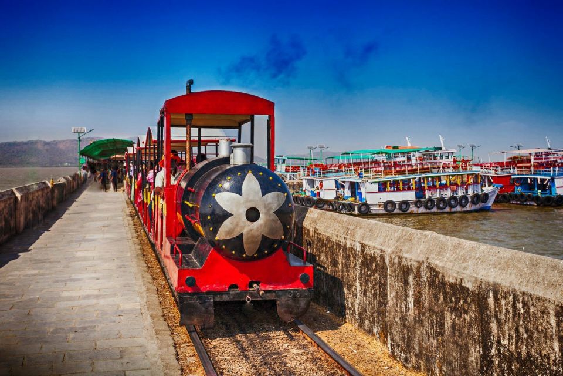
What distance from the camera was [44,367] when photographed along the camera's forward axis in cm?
490

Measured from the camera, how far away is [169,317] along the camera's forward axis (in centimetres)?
673

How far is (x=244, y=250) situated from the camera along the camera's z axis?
5883mm

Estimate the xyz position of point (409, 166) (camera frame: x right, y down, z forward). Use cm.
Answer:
(1140, -190, 4347)

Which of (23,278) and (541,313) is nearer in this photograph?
(541,313)

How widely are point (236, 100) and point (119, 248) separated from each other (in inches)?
242

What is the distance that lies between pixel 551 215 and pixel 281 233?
36599 millimetres

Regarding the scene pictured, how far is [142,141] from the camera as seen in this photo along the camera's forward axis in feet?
51.7

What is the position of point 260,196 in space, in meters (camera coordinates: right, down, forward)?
(-0.26, 0.10, 5.84)

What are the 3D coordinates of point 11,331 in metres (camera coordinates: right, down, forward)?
(-3.27, 1.73, 5.91)

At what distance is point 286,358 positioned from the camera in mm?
5406

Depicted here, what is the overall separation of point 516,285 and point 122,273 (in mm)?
7213

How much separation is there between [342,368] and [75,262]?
7046mm

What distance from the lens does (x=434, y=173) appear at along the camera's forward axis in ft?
126

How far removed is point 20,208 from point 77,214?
5223 mm

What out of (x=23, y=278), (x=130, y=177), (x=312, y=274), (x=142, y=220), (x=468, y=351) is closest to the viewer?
(x=468, y=351)

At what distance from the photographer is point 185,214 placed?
707 centimetres

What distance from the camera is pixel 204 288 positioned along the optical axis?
6.00 meters

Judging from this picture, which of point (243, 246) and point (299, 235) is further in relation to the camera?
point (299, 235)

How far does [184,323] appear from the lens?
19.3 ft

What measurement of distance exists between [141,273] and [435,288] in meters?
6.03

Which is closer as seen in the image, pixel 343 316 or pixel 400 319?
pixel 400 319

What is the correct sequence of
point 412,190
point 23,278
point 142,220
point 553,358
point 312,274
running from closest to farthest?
point 553,358, point 312,274, point 23,278, point 142,220, point 412,190
